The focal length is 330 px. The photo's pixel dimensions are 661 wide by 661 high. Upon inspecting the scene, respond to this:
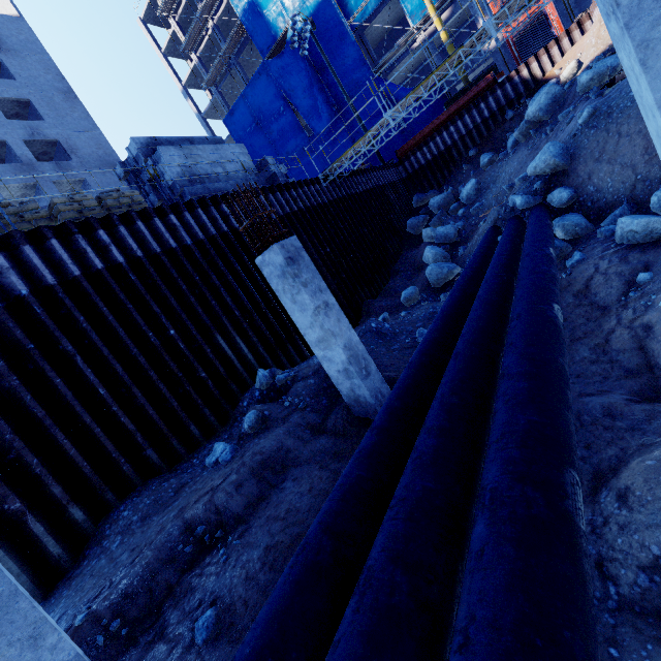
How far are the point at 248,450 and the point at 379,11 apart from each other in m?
35.8

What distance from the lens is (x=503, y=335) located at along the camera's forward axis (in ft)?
17.3

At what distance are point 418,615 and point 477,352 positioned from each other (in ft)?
10.7

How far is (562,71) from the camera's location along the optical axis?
17234 millimetres

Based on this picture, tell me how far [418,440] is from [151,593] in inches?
165

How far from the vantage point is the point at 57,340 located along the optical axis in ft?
21.7

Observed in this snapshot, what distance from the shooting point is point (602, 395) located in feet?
17.6

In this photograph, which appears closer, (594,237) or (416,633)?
(416,633)

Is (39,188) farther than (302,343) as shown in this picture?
Yes

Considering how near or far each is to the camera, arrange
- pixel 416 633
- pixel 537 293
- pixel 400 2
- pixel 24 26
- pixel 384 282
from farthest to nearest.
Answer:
1. pixel 24 26
2. pixel 400 2
3. pixel 384 282
4. pixel 537 293
5. pixel 416 633

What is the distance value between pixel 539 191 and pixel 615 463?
11524mm

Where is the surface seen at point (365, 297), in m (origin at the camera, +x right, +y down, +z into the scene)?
(1.59, -1.49, 15.15)

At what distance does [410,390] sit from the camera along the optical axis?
4676 mm

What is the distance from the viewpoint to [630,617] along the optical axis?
293cm

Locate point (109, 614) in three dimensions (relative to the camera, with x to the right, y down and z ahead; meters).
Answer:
(-2.82, 3.62, 4.22)

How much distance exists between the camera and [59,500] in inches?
232

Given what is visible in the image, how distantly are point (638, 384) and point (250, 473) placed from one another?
21.7 ft

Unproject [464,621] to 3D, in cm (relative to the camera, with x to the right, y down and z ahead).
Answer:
(74, 161, 183)

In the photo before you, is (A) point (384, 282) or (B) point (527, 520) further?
(A) point (384, 282)

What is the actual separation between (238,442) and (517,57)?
29553mm

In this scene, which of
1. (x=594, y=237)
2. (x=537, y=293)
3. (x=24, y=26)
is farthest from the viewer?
(x=24, y=26)

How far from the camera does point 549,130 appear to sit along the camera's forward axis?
14.5 meters

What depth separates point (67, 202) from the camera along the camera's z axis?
27.8 feet
